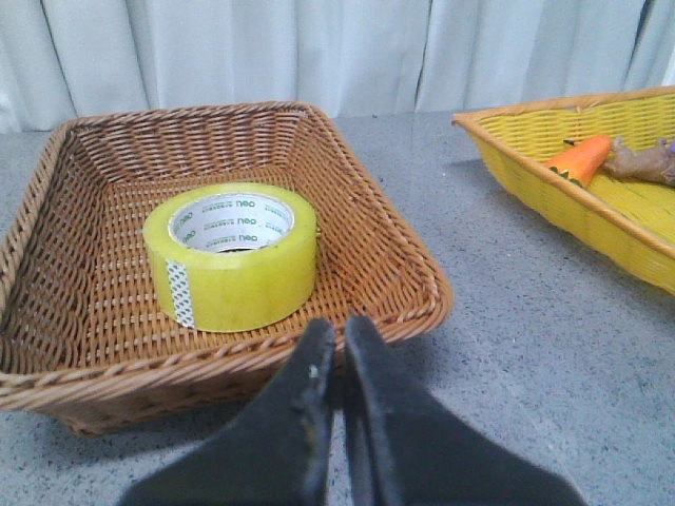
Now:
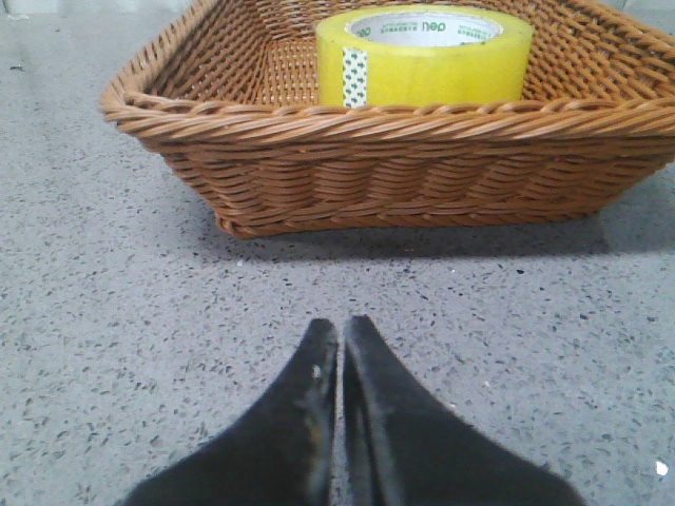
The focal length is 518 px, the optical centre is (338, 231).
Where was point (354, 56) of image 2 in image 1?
[175, 267]
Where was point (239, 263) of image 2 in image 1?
[90, 465]
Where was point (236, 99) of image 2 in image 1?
[76, 282]
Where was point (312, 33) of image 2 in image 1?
[146, 172]
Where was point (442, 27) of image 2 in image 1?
[252, 204]
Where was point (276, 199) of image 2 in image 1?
[117, 411]
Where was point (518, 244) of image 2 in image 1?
hidden
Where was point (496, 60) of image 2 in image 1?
[287, 260]
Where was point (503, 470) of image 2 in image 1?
on the gripper
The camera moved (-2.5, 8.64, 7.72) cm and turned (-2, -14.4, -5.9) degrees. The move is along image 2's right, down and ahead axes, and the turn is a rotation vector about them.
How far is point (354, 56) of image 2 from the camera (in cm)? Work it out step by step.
In image 1: (175, 267)
Lens distortion: small
Corrected for the turn = (175, 267) rotated by (2, 14.4, 5.9) degrees = (308, 238)
Parallax in y = 238 - 56 = 182 px
Pixels from centre = 238 - 231 = 7 px
Depth = (focal length * move down - pixels from centre * move ahead) / parallax = (518 * 8.64 - 7 * 7.72) / 182 = (4475.52 - 54.04) / 182 = 4421.48 / 182 = 24.3 cm
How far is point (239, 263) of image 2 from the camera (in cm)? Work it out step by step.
In image 1: (90, 465)
Lens distortion: small
Corrected for the turn = (90, 465) rotated by (2, 14.4, 5.9) degrees = (219, 407)
Parallax in y = 407 - 263 = 144 px
Pixels from centre = 407 - 231 = 176 px
Depth = (focal length * move down - pixels from centre * move ahead) / parallax = (518 * 8.64 - 176 * 7.72) / 144 = (4475.52 - 1358.72) / 144 = 3116.8 / 144 = 21.6 cm
